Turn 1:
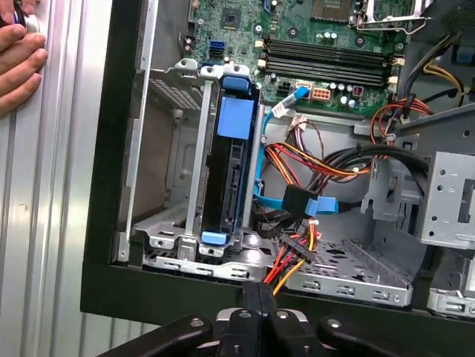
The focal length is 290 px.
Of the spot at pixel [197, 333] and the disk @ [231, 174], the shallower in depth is the spot at pixel [197, 333].
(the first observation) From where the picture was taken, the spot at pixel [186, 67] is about 19.7 centimeters away.
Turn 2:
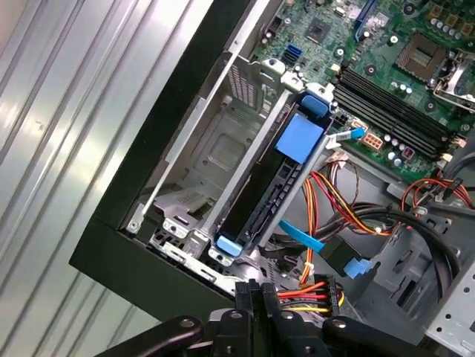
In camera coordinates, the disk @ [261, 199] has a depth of 19.5 centimeters.
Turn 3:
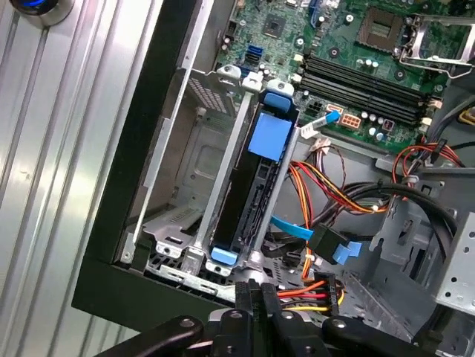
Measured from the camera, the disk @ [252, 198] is 19.6 centimeters away.
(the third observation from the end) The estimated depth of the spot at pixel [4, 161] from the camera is 37.3 centimeters.
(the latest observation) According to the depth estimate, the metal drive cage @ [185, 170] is 34.9 centimeters from the camera.
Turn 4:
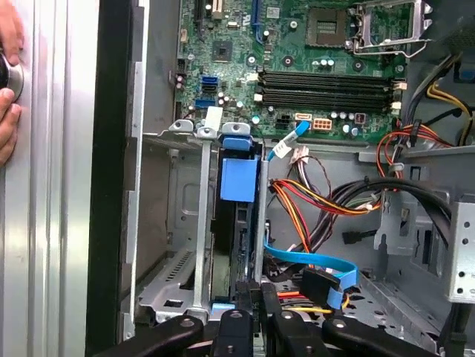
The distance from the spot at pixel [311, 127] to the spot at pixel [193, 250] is 18.8 centimeters.
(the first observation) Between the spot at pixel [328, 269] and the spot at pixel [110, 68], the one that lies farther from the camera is the spot at pixel [328, 269].
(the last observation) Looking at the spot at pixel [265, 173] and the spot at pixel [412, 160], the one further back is the spot at pixel [412, 160].
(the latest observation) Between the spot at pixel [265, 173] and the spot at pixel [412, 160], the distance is 18.1 centimeters.
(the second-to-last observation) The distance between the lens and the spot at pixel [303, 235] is 23.1 centimeters.
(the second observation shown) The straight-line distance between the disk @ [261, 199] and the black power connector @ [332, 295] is 7.2 centimeters.
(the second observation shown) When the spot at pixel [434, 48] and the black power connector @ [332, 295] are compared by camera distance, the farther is the spot at pixel [434, 48].
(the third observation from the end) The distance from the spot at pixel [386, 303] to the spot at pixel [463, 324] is 11.2 centimeters.
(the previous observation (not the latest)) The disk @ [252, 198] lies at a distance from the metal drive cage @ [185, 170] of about 17.1 centimeters.
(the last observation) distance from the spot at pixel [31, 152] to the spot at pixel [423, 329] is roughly 44.0 centimeters
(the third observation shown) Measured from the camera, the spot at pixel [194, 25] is 17.8 centimeters away.
